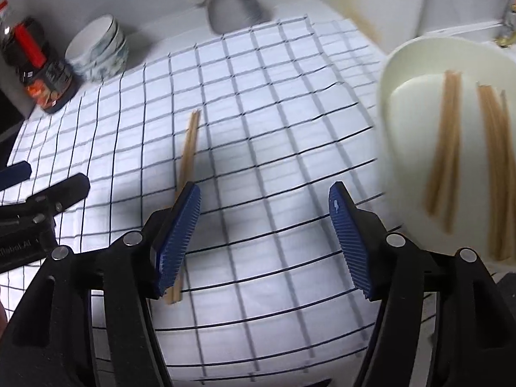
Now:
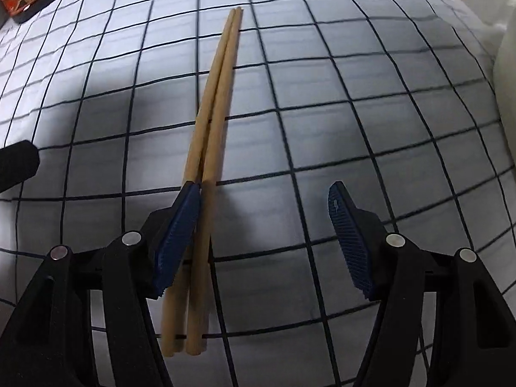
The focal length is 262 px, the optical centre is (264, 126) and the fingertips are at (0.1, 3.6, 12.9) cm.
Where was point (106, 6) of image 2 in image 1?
[115, 108]
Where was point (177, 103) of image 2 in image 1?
[165, 177]
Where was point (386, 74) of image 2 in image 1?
[287, 143]
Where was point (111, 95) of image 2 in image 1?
[129, 175]
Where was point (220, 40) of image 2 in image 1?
[186, 135]
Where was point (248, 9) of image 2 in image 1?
[203, 108]
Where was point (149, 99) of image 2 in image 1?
[151, 176]
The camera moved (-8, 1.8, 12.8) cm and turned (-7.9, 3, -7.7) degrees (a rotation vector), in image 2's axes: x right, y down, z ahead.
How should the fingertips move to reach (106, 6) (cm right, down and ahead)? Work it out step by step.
Match in image 1: (115, 108)
Lens distortion: too large to triangulate
Depth by eye ≈ 22.2 cm
Right of the camera ≈ -17.0 cm
Down from the camera ≈ -13.0 cm
Offset = (right, down, depth) - fingertips = (-17.0, -13.0, 22.2) - (0.1, 3.6, 12.9) = (-17.1, -16.6, 9.3) cm
Between the fingers? no
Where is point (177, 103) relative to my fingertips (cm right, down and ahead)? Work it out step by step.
Match in image 1: (165, 177)
Lens distortion: too large to triangulate
Depth by eye ≈ 15.9 cm
Right of the camera ≈ -5.5 cm
Down from the camera ≈ -1.5 cm
Offset = (right, down, depth) - fingertips = (-5.5, -1.5, 15.9) - (0.1, 3.6, 12.9) = (-5.6, -5.1, 3.0) cm
Between the fingers? no
